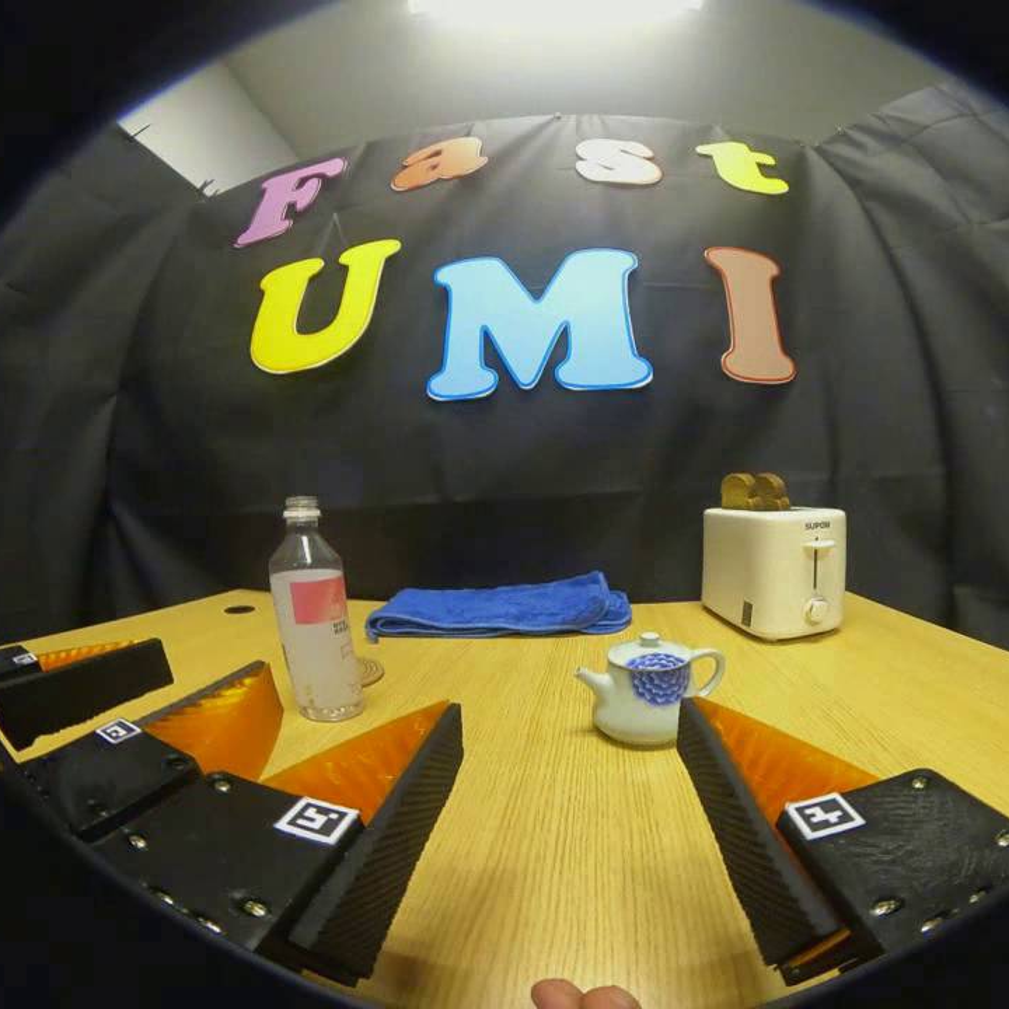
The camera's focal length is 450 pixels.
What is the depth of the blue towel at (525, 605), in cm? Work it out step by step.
Physical size ~ 34.8 cm
Opposite edges: (375, 610), (629, 602)
Apparent size = sqrt((629 - 375)**2 + (610 - 602)**2) = 254 px
Depth = focal length * physical size / apparent size = 450 * 34.8 / 254 = 61.7 cm
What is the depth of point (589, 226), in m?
0.654
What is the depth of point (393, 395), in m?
0.661
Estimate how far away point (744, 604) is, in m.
0.492
